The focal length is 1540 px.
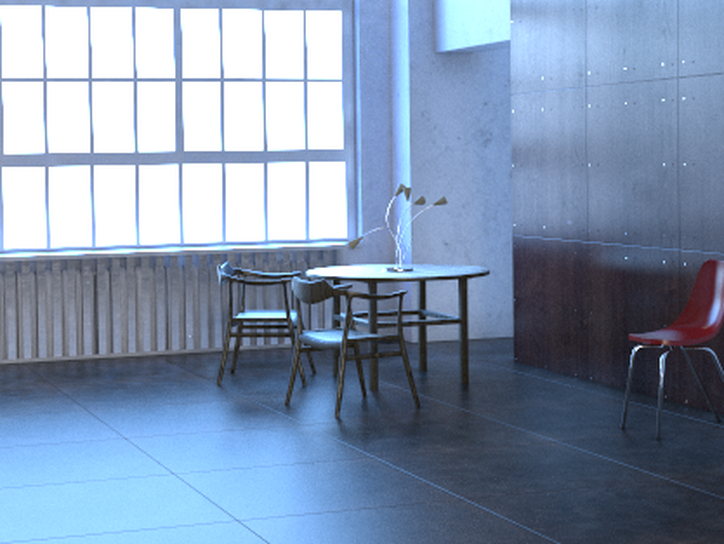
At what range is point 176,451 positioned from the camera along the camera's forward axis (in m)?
8.46

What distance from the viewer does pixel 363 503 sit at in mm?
7155

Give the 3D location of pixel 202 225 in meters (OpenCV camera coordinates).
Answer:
(-1.37, -0.40, 13.12)

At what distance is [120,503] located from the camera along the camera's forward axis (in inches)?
283

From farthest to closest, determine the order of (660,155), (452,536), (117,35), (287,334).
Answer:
(117,35)
(287,334)
(660,155)
(452,536)

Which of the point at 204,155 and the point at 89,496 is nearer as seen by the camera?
the point at 89,496

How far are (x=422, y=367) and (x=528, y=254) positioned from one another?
3.90ft

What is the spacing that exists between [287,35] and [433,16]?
4.17 feet

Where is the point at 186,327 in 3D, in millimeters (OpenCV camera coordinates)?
(-1462, 461, 12767)

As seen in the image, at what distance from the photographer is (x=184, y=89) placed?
12985 millimetres

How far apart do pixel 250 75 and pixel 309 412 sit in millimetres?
4390

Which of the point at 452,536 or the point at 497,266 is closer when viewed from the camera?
the point at 452,536

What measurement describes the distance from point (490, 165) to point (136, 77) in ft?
10.5

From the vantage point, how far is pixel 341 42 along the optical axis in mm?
13489

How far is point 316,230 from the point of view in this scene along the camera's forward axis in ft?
44.3

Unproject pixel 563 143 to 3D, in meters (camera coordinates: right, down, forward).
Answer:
(1.45, -0.93, 11.20)

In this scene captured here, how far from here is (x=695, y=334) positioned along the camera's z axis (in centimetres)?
893

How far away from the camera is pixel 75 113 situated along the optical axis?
41.5ft

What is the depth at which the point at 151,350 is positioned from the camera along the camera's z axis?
1271cm

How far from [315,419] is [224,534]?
290 centimetres

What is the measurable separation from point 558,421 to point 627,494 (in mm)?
2017

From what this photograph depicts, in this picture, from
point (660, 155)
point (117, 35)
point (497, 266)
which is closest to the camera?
point (660, 155)

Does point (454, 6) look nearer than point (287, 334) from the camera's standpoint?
No
